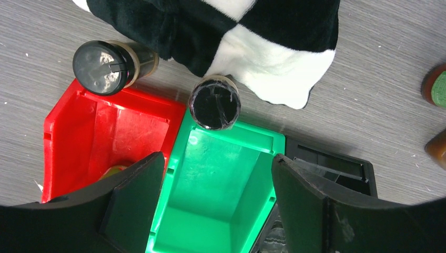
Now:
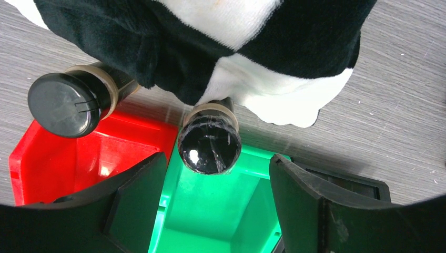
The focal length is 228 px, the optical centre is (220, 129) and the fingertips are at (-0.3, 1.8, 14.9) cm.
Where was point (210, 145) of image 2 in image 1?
[216, 103]
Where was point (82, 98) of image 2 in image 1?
[116, 60]
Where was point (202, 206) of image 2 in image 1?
[205, 185]
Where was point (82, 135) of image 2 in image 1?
[111, 94]
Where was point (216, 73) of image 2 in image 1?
[221, 46]
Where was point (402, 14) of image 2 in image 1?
[377, 12]
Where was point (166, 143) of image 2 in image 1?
[176, 116]
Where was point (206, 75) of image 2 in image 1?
[214, 48]
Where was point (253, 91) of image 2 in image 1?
[252, 68]
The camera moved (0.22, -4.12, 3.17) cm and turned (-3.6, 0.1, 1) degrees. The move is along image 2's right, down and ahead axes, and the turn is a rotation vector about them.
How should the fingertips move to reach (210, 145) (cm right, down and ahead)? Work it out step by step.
In image 1: (216, 103)
Lens distortion: small
Corrected for the turn = (216, 103) rotated by (3.6, -0.1, -1) degrees = (215, 88)
Shift in y = 88 − 145 = -57 px
Pixels from centre = 88 − 129 = -41 px
Depth = (focal length × move down − pixels from centre × move ahead) / shift = (228 × (-4.12) − (-41) × 3.17) / (-57) = (-939.36 − (-129.97)) / (-57) = -809.39 / (-57) = 14.2 cm
Right of the camera = (x − centre x) × depth / focal length = (210 − 220) × 14.2 / 228 = -0.6 cm
Down from the camera = (y − centre y) × depth / focal length = (145 − 129) × 14.2 / 228 = 1.0 cm
From the fingertips = (right, down, depth) − fingertips = (-0.6, 1.0, 14.2) − (-0.3, 1.8, 14.9) = (-0.3, -0.8, -0.7) cm
Between the fingers? maybe
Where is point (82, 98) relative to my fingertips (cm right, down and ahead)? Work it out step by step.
In image 1: (116, 60)
Lens distortion: small
Corrected for the turn = (116, 60) rotated by (3.6, -0.1, -1) degrees = (112, 46)
Shift in y = 46 − 98 = -52 px
Pixels from centre = 46 − 129 = -83 px
Depth = (focal length × move down − pixels from centre × move ahead) / shift = (228 × (-4.12) − (-83) × 3.17) / (-52) = (-939.36 − (-263.11)) / (-52) = -676.25 / (-52) = 13.0 cm
Right of the camera = (x − centre x) × depth / focal length = (82 − 220) × 13.0 / 228 = -7.9 cm
Down from the camera = (y − centre y) × depth / focal length = (98 − 129) × 13.0 / 228 = -1.8 cm
From the fingertips = (right, down, depth) − fingertips = (-7.9, -1.8, 13.0) − (-0.3, 1.8, 14.9) = (-7.6, -3.6, -1.9) cm
Between the fingers? no
